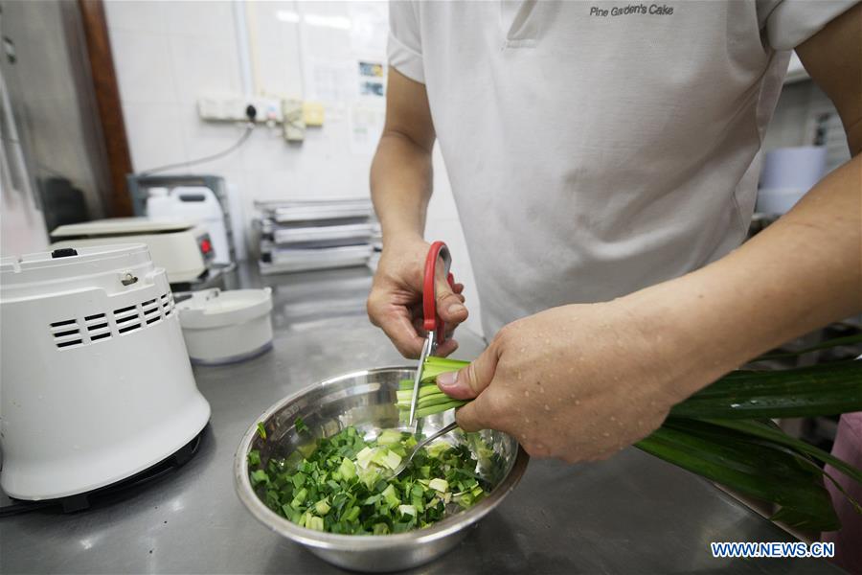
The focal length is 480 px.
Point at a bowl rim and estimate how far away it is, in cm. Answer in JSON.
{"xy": [357, 540], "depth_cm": 35.0}
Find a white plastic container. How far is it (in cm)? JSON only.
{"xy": [226, 325], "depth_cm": 75.4}
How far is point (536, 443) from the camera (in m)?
0.397
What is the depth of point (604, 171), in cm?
59.1
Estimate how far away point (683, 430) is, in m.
0.451
